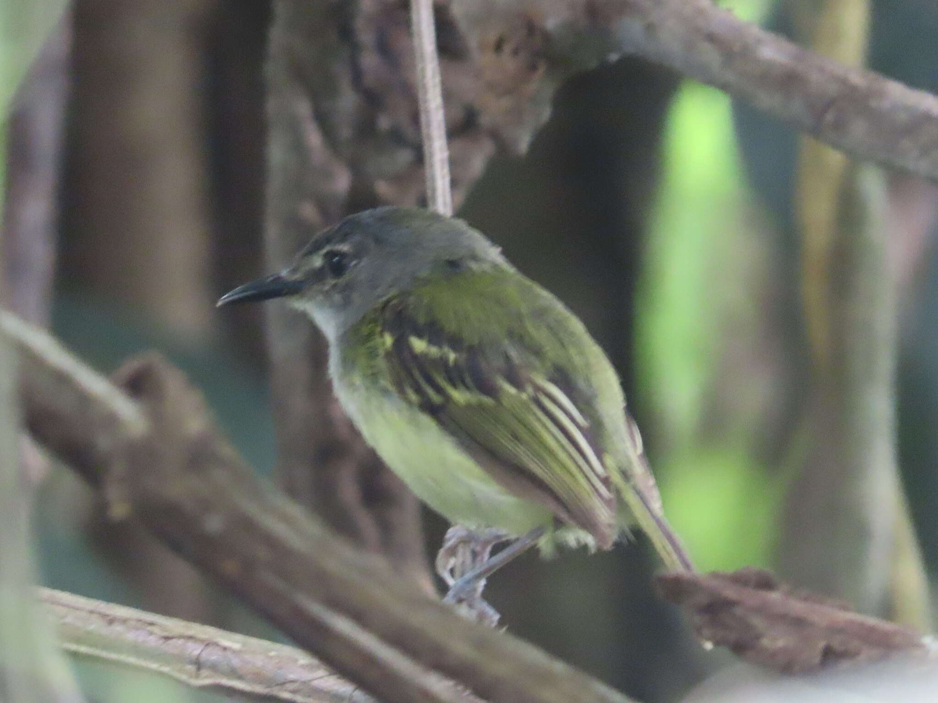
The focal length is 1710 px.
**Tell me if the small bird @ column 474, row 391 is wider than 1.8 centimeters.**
Yes.

